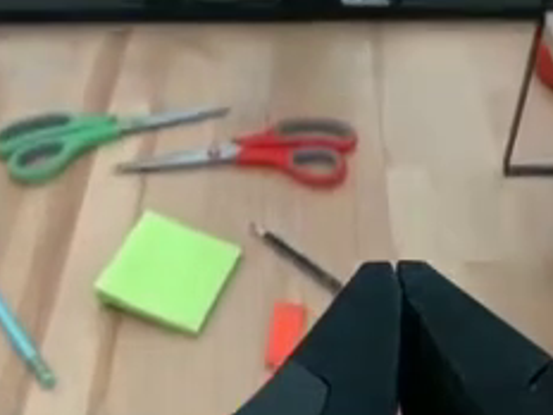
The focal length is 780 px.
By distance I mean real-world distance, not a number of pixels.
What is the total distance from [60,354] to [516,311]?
11.77 inches

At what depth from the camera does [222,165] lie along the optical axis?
621mm

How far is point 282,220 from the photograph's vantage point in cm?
57.7

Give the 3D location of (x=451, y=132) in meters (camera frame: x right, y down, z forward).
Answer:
(0.147, -0.063, 0.638)

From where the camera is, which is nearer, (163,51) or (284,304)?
(284,304)

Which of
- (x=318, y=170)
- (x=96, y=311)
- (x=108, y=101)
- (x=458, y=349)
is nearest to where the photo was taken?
(x=458, y=349)

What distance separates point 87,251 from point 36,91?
0.205 metres

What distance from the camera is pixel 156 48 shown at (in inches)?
28.85

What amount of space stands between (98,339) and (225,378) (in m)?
0.089

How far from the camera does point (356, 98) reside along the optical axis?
67.2 cm

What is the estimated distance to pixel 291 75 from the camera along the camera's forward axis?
70.0 cm

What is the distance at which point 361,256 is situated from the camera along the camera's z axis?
55.1 cm

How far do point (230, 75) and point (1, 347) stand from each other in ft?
1.033

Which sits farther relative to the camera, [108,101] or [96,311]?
[108,101]

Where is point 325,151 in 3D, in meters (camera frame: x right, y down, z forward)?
(0.040, -0.046, 0.620)

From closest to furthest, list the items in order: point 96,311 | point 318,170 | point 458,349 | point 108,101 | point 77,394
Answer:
point 458,349 → point 77,394 → point 96,311 → point 318,170 → point 108,101

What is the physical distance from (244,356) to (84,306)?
116 millimetres

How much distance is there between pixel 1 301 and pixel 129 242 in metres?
0.093

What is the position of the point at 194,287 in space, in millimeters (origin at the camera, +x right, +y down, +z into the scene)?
(-55, 53, 526)

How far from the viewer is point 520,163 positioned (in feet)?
1.997

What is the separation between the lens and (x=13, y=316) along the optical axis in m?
0.528

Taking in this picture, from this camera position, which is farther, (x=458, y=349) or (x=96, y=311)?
(x=96, y=311)

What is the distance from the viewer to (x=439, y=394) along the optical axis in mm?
80
